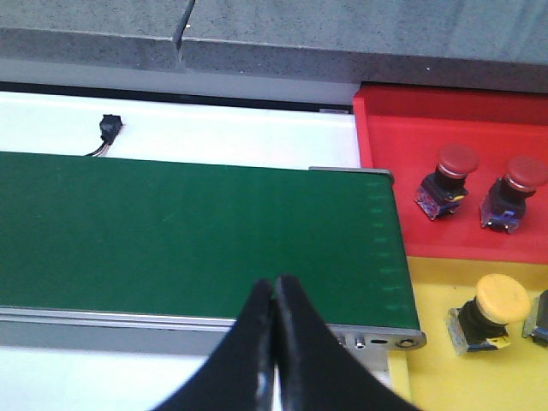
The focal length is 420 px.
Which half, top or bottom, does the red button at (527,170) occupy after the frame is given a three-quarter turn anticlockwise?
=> bottom
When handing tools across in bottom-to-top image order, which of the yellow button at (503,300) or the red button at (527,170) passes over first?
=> the yellow button
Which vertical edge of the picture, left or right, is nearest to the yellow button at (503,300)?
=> right
